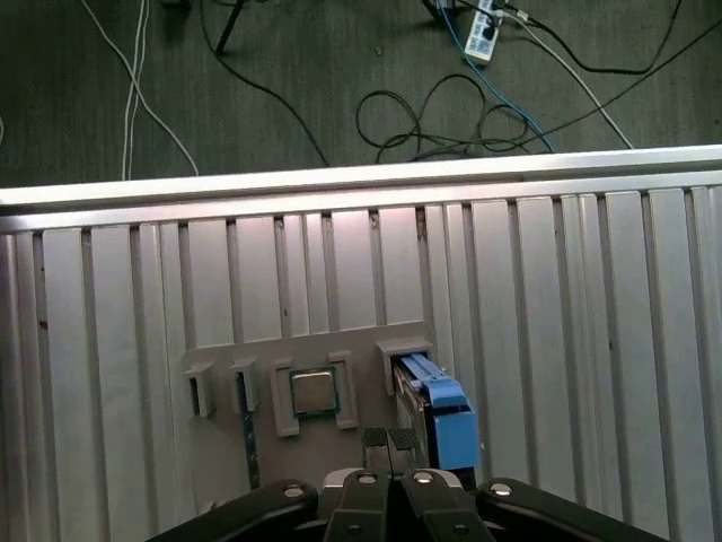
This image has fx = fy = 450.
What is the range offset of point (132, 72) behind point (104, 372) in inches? 33 inches
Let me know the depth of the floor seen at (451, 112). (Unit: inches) 49 inches
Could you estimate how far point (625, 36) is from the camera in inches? 50 inches
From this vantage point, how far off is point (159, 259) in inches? 15 inches
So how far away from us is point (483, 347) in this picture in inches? 15 inches
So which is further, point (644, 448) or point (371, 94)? Point (371, 94)
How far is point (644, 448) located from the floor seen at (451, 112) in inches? 41 inches
